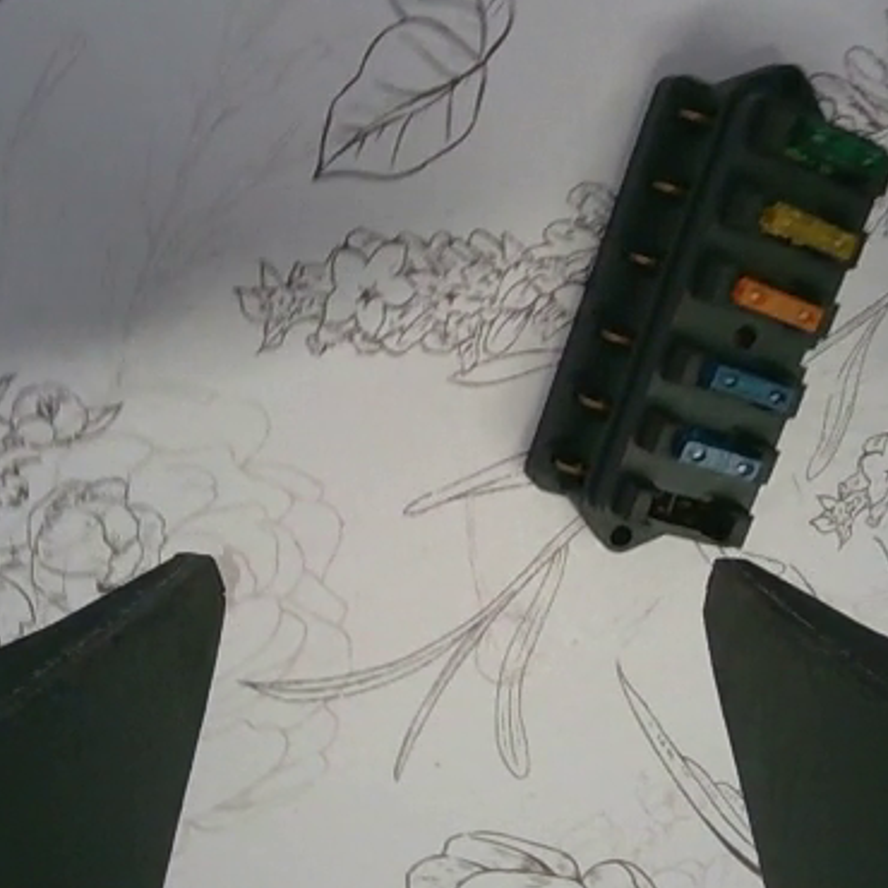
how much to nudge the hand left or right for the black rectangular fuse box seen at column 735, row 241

Right by 5.9 centimeters.

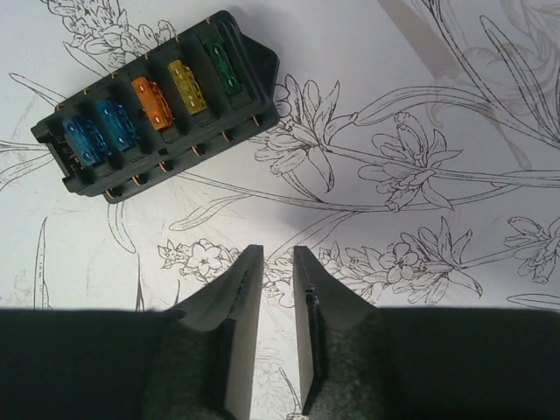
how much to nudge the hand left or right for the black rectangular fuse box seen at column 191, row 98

Left by 2.8 centimeters.

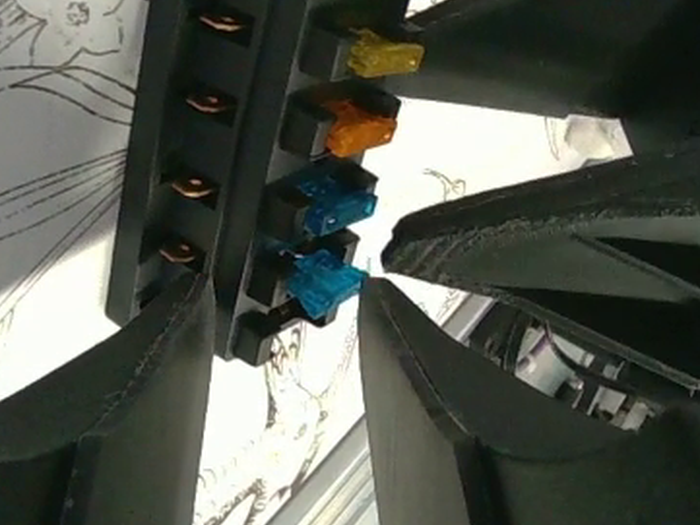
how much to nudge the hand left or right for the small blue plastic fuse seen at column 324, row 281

Right by 1.3 centimeters.

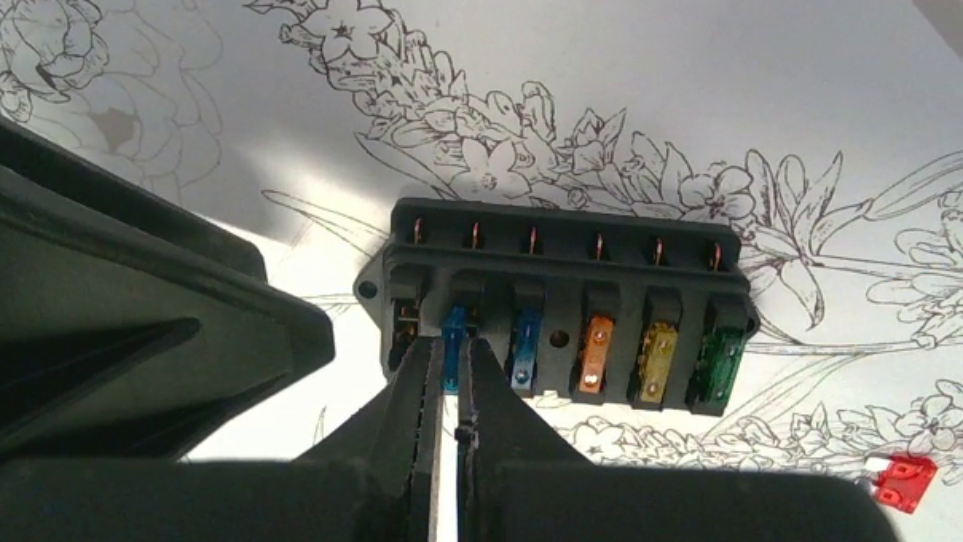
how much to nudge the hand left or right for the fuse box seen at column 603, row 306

Right by 4.0 centimeters.

